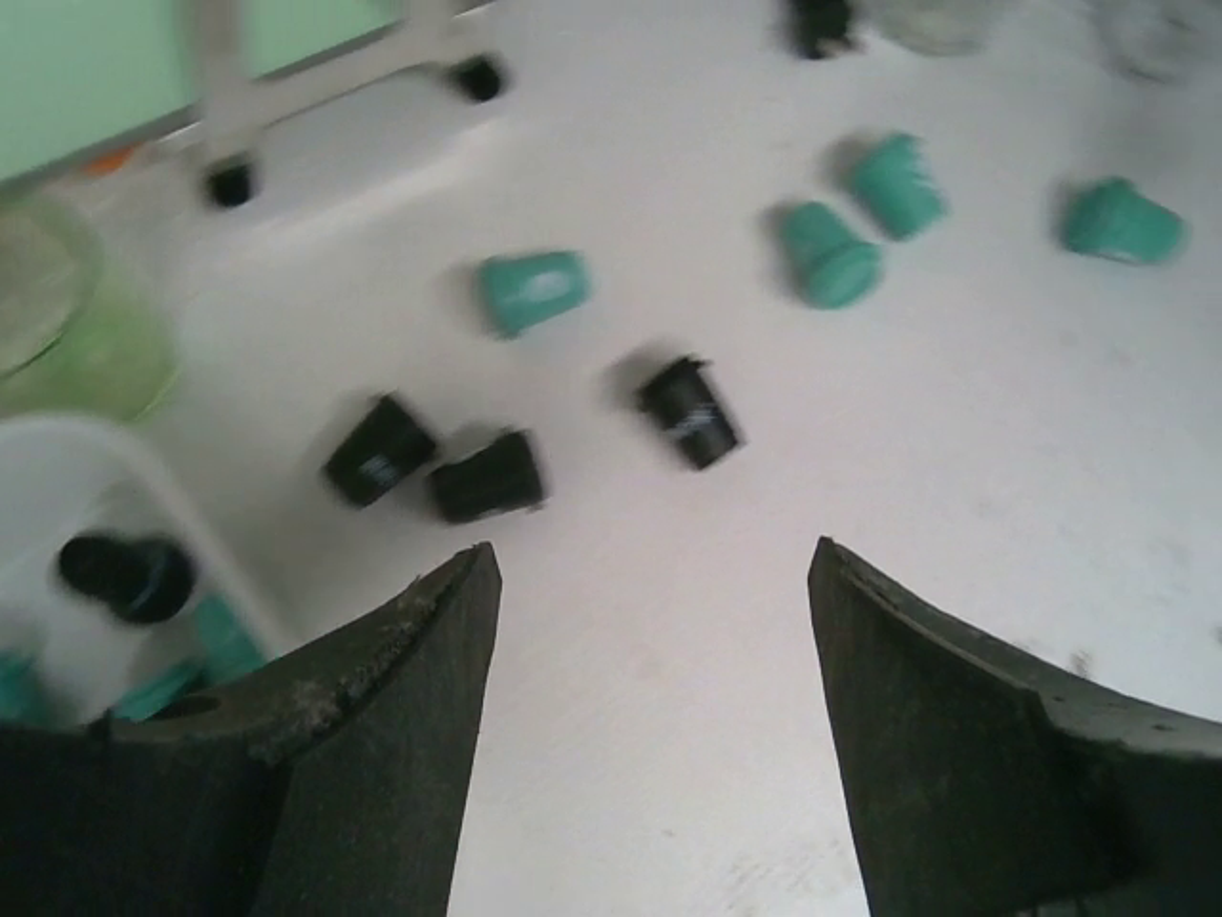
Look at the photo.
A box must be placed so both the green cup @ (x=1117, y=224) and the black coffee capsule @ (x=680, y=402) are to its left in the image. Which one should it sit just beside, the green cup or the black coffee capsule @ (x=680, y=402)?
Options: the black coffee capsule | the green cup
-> the green cup
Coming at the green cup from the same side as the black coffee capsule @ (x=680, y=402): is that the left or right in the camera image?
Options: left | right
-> left
